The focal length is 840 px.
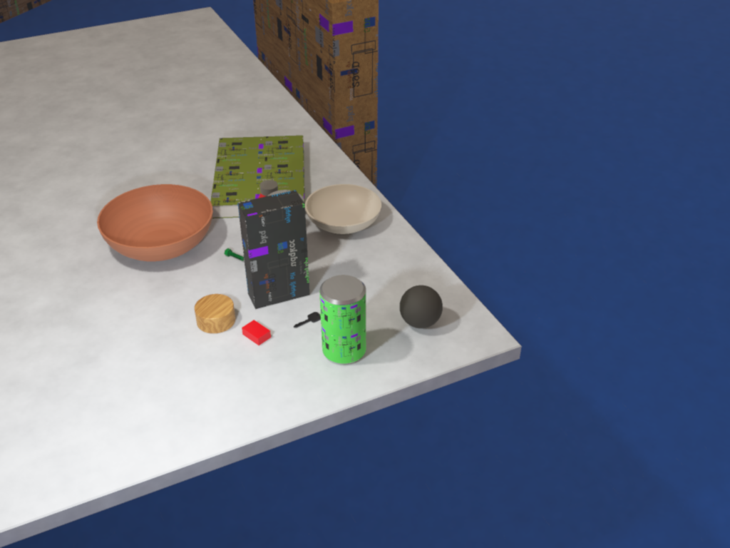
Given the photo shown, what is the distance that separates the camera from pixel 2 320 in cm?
131.6

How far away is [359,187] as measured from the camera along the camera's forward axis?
5.081 ft

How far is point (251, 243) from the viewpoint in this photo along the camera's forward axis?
1257 millimetres

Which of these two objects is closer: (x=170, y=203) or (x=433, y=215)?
(x=170, y=203)

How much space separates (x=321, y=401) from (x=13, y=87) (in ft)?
4.113

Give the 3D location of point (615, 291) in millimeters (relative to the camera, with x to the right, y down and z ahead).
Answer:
(853, 59, 2855)

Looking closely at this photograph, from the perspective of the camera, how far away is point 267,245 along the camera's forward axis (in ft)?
4.170

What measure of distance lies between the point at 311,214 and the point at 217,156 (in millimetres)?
272

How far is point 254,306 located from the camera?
133.8 cm

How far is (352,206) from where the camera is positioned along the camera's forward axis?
5.096 feet

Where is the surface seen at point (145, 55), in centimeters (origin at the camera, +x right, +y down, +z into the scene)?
(-55.2, -54.8, 210.4)

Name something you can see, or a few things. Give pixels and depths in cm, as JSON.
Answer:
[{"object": "box", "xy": [274, 248], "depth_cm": 127.9}, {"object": "key", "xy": [311, 318], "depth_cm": 131.3}]

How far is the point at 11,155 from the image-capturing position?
1.717 m

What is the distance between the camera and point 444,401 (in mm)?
2458

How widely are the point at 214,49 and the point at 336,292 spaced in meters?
1.175

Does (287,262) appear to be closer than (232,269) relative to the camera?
Yes

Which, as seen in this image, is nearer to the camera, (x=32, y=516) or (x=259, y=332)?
(x=32, y=516)

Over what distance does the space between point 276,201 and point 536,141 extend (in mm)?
2606
